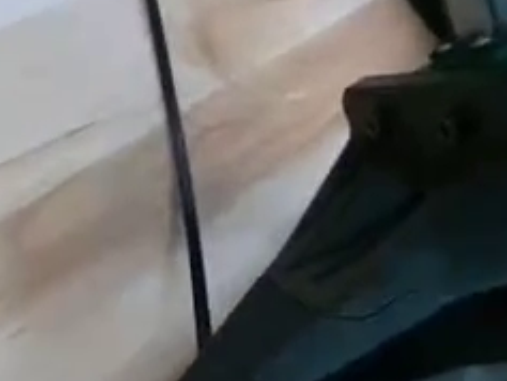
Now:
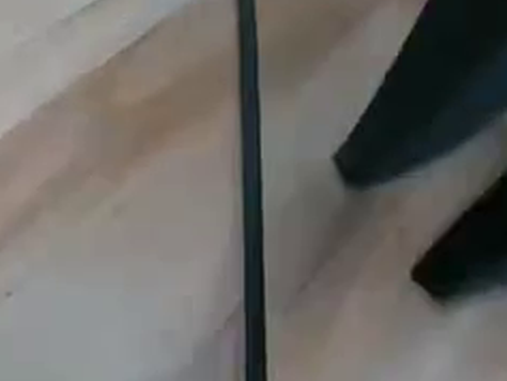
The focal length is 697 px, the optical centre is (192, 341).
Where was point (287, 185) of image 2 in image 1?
[159, 327]
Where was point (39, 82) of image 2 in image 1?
out of view
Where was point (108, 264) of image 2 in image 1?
out of view
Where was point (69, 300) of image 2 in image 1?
out of view
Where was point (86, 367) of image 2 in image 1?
out of view
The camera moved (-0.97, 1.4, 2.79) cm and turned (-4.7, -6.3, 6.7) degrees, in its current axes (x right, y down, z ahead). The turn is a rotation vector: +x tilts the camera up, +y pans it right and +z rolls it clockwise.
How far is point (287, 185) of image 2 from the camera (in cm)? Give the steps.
Match in image 1: (159, 327)
Lens distortion: small
Corrected for the turn = (159, 327) rotated by (4.7, 6.3, -6.7) degrees = (231, 269)
Disparity in y = 269 − 185 = 84 px
Pixels from centre = 269 − 341 = -72 px
Depth = (focal length × move down − pixels from centre × move ahead) / disparity = (697 × 1.4 − (-72) × 2.79) / 84 = (975.8 − (-200.88)) / 84 = 1176.68 / 84 = 14.0 cm
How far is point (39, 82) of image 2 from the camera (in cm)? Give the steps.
Match in image 1: out of view, so can't triangulate
Depth by eye ≈ 12.8 cm
